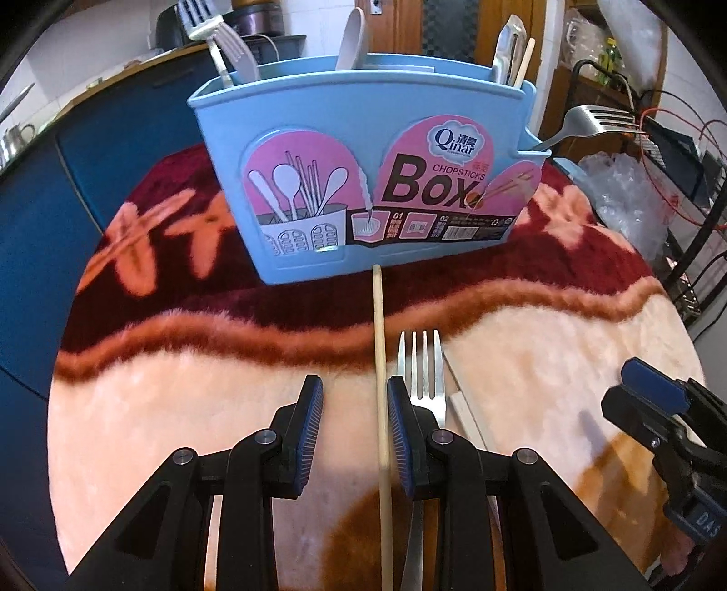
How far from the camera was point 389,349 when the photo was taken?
13.7 cm

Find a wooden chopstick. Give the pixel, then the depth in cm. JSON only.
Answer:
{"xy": [379, 363], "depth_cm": 12.8}

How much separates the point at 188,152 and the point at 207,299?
315 millimetres

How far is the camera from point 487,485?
0.06m

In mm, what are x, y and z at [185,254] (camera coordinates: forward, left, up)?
(185, 133, 44)

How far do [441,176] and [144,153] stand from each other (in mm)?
717

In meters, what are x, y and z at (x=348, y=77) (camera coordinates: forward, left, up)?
(0.073, 0.003, 0.081)

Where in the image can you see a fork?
(430,403)

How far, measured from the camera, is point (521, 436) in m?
0.11

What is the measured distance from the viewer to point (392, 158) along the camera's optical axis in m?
0.11

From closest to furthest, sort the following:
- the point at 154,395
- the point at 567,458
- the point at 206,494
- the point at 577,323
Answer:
the point at 206,494 → the point at 567,458 → the point at 154,395 → the point at 577,323

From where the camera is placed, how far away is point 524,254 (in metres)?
0.18

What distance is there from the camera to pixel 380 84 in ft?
0.25

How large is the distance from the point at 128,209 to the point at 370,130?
0.32 m

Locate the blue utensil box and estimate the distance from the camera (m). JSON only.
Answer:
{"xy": [363, 182], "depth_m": 0.115}

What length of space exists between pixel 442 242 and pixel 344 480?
0.14 m

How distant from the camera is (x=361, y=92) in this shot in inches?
3.10

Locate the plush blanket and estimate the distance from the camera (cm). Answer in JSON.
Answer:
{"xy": [181, 408], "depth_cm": 11.8}

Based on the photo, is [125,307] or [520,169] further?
[125,307]

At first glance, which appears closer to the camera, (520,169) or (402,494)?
(402,494)

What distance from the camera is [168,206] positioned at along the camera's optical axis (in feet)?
0.74
